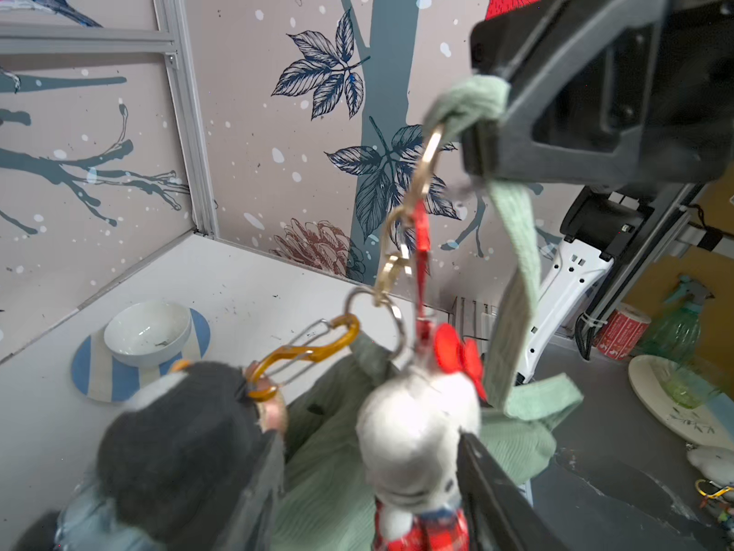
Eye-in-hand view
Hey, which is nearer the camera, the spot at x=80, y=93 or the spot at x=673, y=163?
The spot at x=673, y=163.
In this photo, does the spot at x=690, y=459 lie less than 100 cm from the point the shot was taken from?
Yes.
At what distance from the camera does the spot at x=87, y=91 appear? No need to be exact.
Roughly 57 cm.
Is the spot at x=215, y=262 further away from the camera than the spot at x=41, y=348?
Yes.
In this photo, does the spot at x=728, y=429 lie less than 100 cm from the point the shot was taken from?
Yes.
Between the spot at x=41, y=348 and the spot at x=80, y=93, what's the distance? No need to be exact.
Roughly 43 cm.
